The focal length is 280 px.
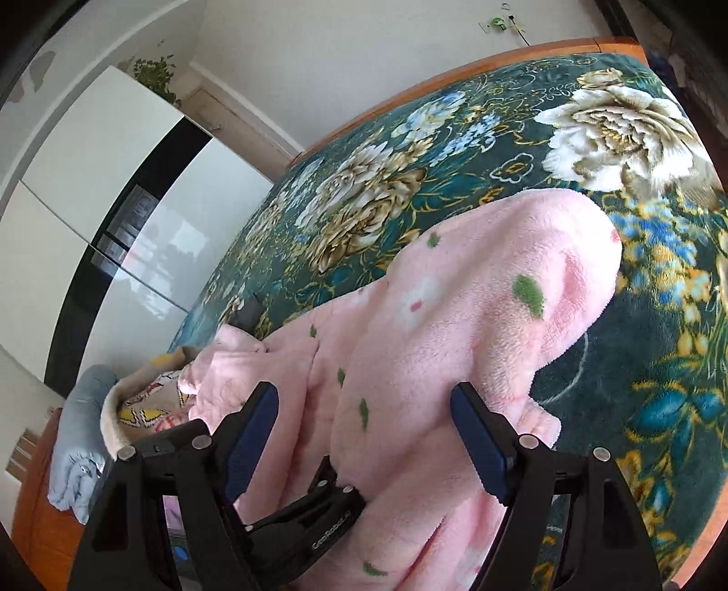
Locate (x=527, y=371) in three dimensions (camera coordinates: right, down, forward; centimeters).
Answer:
(7.3, 2.6, 10.6)

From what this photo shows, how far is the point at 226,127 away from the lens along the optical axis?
2.587 m

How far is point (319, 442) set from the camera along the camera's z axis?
21.3 centimetres

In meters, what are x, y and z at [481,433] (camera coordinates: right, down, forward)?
(0.039, 0.040, 0.080)

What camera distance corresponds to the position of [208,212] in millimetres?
1510

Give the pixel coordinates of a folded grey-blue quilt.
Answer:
(77, 450)

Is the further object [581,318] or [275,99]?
[275,99]

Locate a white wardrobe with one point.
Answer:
(113,149)

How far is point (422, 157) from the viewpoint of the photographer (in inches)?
15.35

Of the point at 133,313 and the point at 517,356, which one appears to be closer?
the point at 517,356

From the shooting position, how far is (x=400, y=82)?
1584mm

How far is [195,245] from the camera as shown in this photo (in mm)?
1505

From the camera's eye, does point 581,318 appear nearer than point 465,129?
Yes

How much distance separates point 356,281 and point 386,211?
118 millimetres

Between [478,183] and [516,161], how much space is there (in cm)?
5.3

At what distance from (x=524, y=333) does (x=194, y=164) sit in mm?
1964

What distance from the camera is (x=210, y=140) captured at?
1.388 m

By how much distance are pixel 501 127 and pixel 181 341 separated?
4.503ft

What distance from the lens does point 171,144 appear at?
1231 mm
